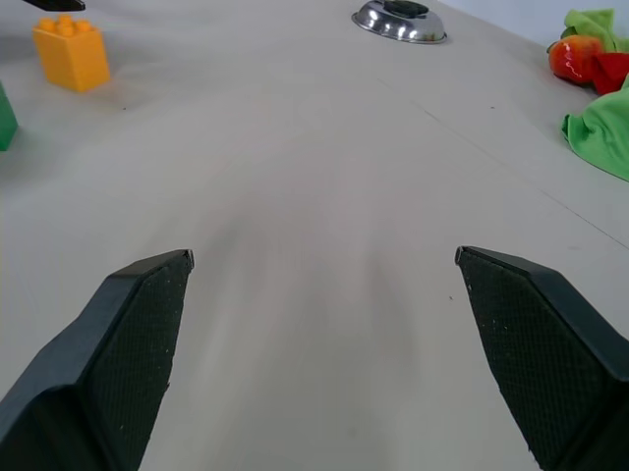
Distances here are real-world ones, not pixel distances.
What's the straight distance from pixel (596, 217) over to pixel (378, 430)?
22.6 centimetres
Who's farther from the camera here, pixel (542, 130) or pixel (342, 346)?
pixel (542, 130)
Depth of pixel (596, 217) from the viewer?
26.2 centimetres
